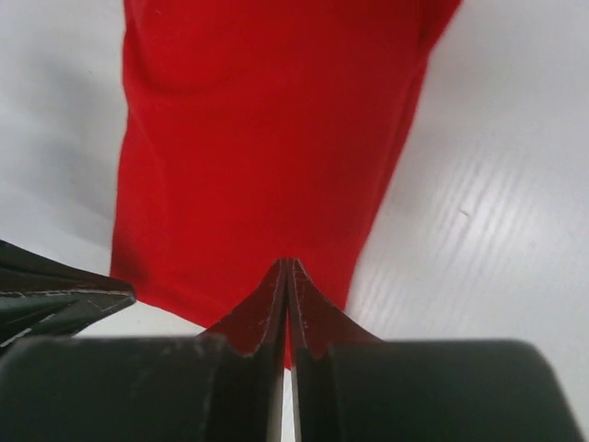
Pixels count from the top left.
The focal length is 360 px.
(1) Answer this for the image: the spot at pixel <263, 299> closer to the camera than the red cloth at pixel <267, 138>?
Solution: Yes.
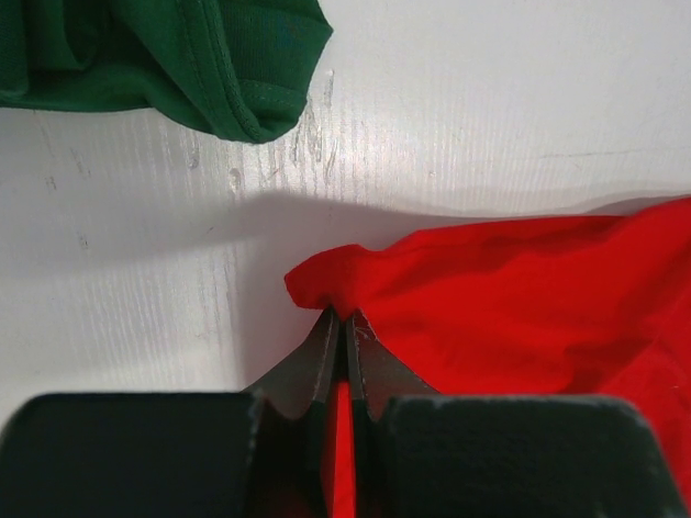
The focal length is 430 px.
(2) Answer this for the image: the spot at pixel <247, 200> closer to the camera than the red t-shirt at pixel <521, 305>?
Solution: Yes.
